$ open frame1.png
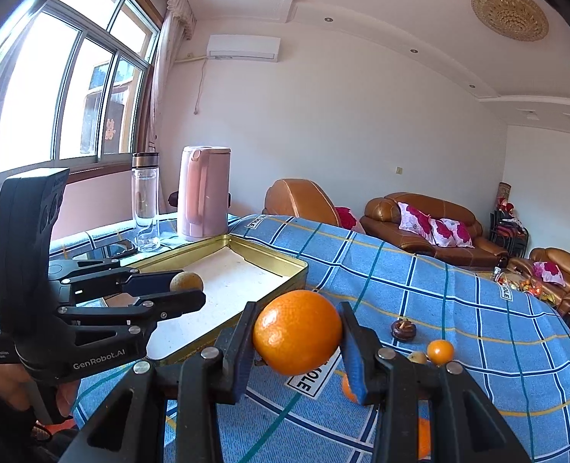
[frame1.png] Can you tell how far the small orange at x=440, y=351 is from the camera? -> 0.217 m
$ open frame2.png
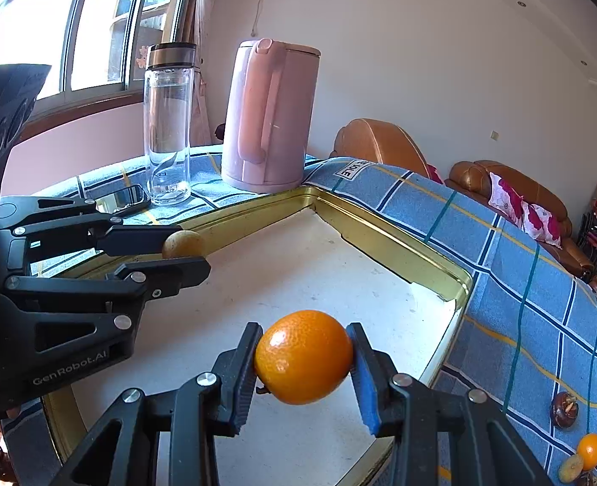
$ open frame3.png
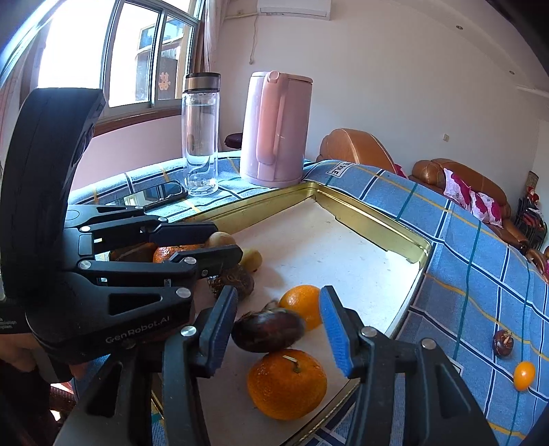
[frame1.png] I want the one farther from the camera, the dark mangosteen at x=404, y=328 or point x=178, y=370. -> the dark mangosteen at x=404, y=328
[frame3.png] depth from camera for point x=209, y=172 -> 0.348 m
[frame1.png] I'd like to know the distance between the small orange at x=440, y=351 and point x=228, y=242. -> 0.418 m
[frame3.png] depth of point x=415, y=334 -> 0.156 m
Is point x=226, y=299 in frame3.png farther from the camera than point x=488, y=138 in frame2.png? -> nope
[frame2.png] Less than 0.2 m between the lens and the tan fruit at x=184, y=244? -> yep
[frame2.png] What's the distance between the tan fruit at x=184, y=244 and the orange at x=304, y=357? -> 0.095 m
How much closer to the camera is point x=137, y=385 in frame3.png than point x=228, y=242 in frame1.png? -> 0.422 m
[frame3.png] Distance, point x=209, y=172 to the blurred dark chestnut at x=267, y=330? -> 0.321 m
